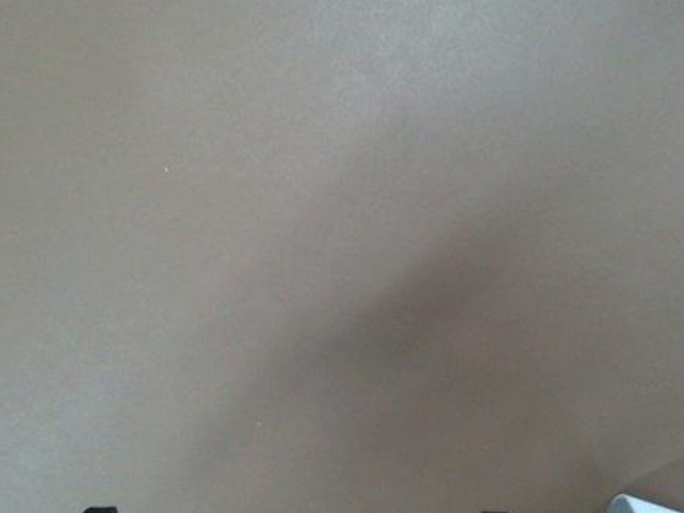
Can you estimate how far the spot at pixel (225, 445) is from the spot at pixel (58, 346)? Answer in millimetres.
That's roughly 124 mm.

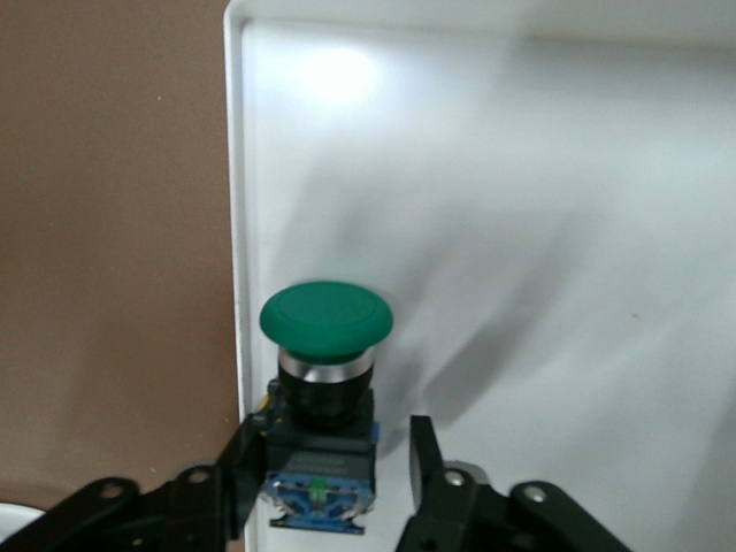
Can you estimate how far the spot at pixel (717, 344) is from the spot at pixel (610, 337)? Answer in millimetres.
That's roughly 51 mm.

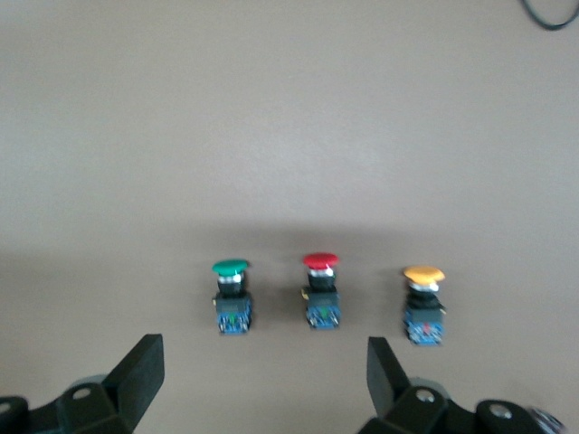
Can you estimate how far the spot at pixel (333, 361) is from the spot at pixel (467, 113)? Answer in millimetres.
That's roughly 316 mm.

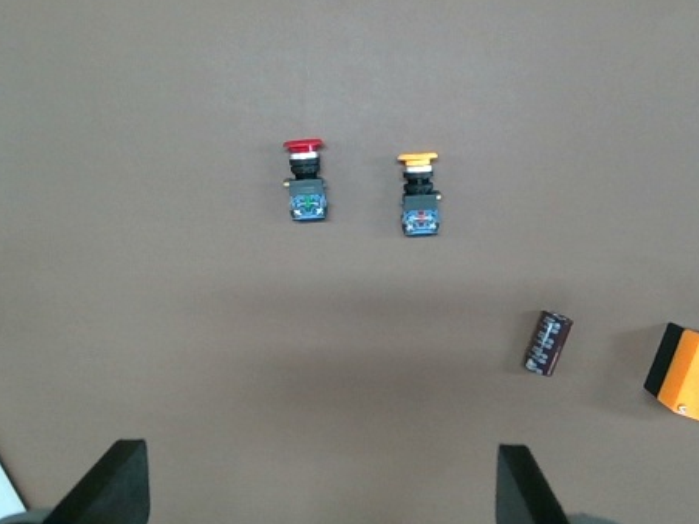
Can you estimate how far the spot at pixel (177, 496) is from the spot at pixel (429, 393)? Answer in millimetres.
That's roughly 297 mm.

